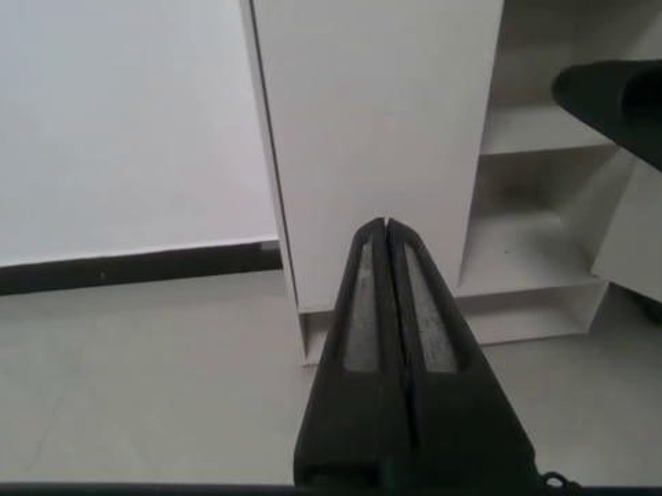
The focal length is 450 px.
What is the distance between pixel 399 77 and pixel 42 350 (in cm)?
66.3

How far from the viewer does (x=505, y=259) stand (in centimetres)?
64.5

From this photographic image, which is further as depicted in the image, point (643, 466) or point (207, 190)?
point (207, 190)

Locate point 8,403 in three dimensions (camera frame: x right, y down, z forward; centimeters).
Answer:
(-45.5, 21.9, 64.0)

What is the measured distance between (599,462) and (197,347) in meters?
0.570

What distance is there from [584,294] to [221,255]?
0.582 m

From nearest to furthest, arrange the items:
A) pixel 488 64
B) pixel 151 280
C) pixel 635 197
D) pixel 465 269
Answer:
pixel 488 64 → pixel 635 197 → pixel 465 269 → pixel 151 280

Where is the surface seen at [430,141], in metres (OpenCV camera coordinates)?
(0.100, -0.107, 0.449)

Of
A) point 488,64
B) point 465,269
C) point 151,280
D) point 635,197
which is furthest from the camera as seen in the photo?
point 151,280

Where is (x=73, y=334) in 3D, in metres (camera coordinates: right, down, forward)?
(-0.407, 0.137, 0.718)

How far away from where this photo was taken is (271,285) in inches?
30.35

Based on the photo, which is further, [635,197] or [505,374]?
[505,374]

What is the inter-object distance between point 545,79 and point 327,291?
44.4 cm

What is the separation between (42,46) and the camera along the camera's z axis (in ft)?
1.901

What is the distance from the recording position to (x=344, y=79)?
0.403 m

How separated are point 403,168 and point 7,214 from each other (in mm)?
618

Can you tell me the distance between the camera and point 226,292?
0.764m

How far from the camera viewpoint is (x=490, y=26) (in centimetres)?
38.7

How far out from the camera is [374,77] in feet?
1.331

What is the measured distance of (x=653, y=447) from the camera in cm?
55.1

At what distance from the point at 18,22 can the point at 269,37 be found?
396mm

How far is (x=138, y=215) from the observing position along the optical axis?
2.362 ft

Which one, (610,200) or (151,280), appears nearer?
(610,200)
